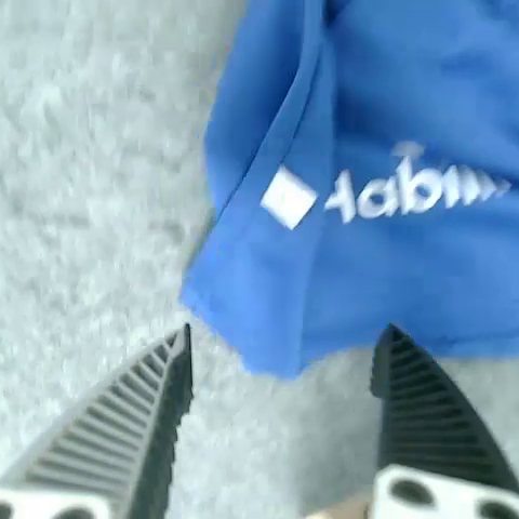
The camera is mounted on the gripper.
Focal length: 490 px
**Question:** Determine whether the small white label at column 290, row 199 is narrower than 0.038 m.
[A] Yes
[B] No
**Answer:** [A] Yes

**Question:** At what distance from the camera does the small white label at column 290, row 199 appear?
[A] 0.222 m
[B] 0.116 m
**Answer:** [A] 0.222 m

